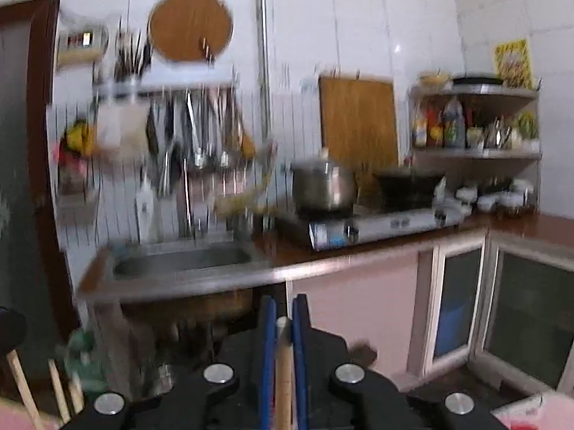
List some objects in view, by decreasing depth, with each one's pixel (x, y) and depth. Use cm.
rectangular wooden cutting board: [358, 119]; 166.0 cm
black wok: [406, 187]; 136.1 cm
silver cooking pot: [321, 183]; 123.3 cm
stainless steel sink: [172, 259]; 113.7 cm
silver gas stove: [318, 233]; 112.1 cm

